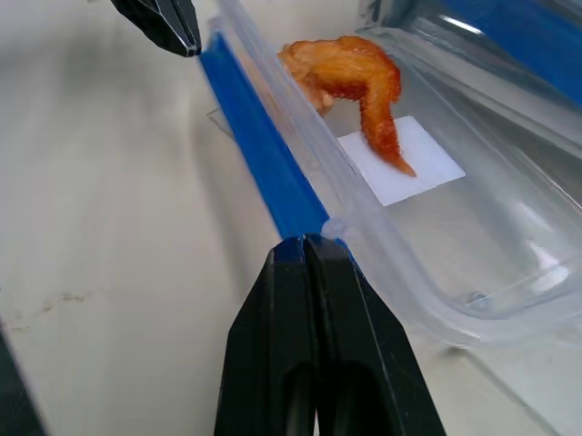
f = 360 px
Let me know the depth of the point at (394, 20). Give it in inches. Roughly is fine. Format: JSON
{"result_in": 9}

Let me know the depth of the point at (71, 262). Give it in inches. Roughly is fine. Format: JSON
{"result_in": 7}

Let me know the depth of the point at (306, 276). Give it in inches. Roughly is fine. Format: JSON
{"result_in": 3}

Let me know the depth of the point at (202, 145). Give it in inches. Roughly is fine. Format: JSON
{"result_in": 9}

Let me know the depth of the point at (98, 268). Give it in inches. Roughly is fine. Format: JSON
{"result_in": 7}

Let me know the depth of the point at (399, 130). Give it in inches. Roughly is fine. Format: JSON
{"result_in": 8}

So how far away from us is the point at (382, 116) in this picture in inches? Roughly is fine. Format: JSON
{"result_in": 7}

